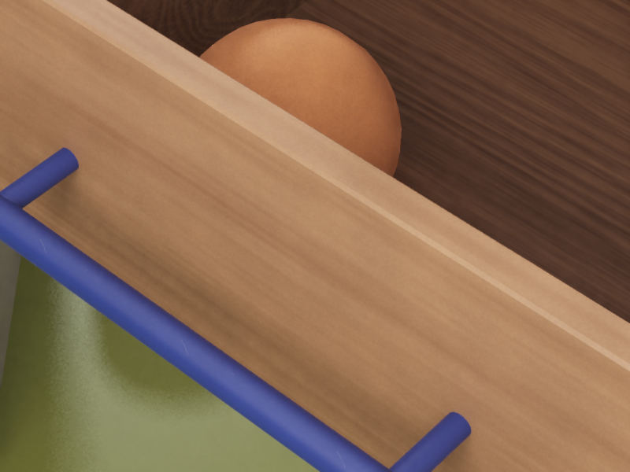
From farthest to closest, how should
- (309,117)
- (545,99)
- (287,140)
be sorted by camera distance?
(545,99), (309,117), (287,140)

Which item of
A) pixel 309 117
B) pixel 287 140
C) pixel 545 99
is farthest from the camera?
pixel 545 99

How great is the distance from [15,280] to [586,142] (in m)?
0.419

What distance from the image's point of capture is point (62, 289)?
3.283 ft

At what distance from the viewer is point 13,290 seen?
0.993m

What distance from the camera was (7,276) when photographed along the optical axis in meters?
0.972

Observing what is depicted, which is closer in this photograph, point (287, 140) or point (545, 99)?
point (287, 140)

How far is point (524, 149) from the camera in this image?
66.3 centimetres

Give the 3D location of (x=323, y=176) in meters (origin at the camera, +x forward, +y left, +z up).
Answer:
(0.486, -0.002, 0.015)

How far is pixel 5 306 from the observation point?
966 mm

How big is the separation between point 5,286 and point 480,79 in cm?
36.0

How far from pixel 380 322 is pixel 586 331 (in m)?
0.072

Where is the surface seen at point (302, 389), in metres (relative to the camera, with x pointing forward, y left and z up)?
(0.555, 0.004, -0.044)

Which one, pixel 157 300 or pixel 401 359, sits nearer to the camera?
pixel 401 359

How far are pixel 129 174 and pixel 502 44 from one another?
0.650ft

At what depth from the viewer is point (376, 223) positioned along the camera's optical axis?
1.577ft

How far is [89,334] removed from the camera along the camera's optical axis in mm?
979

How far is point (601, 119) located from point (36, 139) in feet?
0.677

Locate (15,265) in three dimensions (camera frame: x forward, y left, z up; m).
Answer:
(0.998, 0.155, -0.015)

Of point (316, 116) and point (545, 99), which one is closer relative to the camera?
point (316, 116)

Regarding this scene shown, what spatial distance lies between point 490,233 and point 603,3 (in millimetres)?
129

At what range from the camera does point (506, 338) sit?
18.49 inches

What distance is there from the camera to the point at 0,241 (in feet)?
3.115
